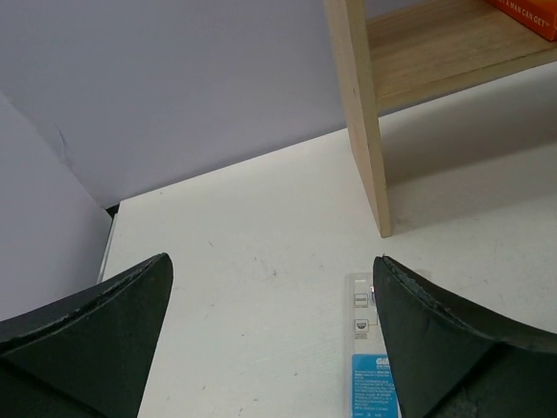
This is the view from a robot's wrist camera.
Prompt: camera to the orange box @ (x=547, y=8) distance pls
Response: Along the camera's viewing axis, the orange box @ (x=547, y=8) is 349 mm out.

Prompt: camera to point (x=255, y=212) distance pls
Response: Along the camera's viewing axis, point (x=255, y=212) is 623 mm out.

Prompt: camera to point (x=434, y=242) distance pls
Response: Along the camera's viewing axis, point (x=434, y=242) is 486 mm out.

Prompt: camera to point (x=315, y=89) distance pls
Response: Along the camera's viewing axis, point (x=315, y=89) is 650 mm out.

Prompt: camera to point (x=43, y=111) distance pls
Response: Along the camera's viewing axis, point (x=43, y=111) is 612 mm out.

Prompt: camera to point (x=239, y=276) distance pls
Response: Along the camera's viewing axis, point (x=239, y=276) is 542 mm out.

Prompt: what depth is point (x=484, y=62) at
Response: The camera sees point (x=484, y=62) at a depth of 360 mm.

